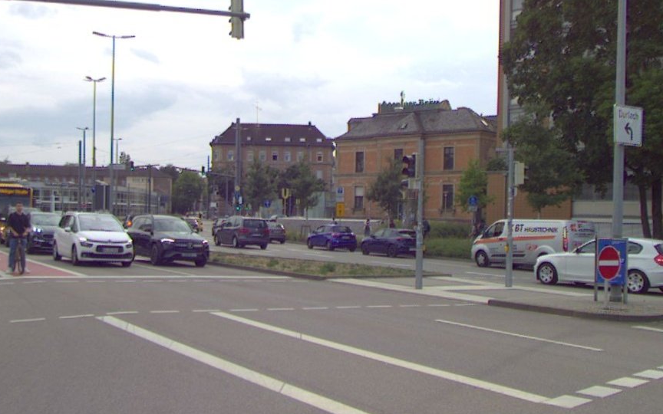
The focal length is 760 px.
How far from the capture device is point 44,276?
56.6ft

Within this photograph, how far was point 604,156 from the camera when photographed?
40.7 metres

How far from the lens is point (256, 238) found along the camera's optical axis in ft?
132

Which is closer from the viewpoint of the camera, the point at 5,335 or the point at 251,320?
the point at 5,335

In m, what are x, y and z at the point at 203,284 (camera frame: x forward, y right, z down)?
(16.81, -2.88, 1.67)

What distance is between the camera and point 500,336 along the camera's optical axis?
1055 cm

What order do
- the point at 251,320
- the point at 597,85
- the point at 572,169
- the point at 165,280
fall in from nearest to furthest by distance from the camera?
the point at 251,320 < the point at 165,280 < the point at 572,169 < the point at 597,85

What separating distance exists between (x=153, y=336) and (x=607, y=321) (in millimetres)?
7794

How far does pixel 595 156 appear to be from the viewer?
37.1m

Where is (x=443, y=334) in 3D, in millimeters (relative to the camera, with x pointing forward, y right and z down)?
(10393, 1474, 1653)

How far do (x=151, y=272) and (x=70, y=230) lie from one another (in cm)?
487

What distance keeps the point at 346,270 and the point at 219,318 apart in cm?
1174

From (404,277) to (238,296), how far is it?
294 inches

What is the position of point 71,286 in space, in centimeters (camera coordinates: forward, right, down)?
(1494, -528, 155)

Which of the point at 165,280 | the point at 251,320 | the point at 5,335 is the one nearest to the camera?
the point at 5,335

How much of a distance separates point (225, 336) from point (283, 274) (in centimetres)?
1243

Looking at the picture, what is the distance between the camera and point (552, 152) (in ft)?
108

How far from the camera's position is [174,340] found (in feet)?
28.8

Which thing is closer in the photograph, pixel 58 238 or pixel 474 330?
pixel 474 330

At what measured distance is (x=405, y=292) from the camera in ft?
56.2

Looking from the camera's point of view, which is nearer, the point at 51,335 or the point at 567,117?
the point at 51,335

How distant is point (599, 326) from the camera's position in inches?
478

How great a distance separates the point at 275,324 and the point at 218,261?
1614 centimetres
